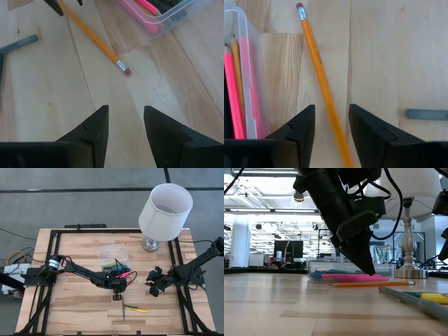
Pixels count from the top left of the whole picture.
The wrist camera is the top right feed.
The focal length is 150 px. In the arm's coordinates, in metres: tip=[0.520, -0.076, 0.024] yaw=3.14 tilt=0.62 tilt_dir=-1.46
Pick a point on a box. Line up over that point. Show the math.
Box: pixel (245, 55)
Where the gripper would land: (333, 114)
Error right in the image ≈ -0.077 m
Error up in the image ≈ 0.051 m
Image right, in the arm's axes = (cos(yaw), sin(yaw)) = (cos(3.14), sin(3.14)) = (-1.000, 0.002)
Image up, in the arm's axes = (-sin(yaw), cos(yaw)) = (-0.002, -1.000)
Move = error right · image right + error up · image up = -0.077 · (-1.000, 0.002) + 0.051 · (-0.002, -1.000) = (0.077, -0.051) m
New position = tip + move = (0.520, -0.076) + (0.077, -0.051) = (0.597, -0.127) m
Length of the move = √(0.077² + (-0.051)²) = 0.092 m
Already lined up (within 0.02 m)? 0.092 ≥ 0.02, so no
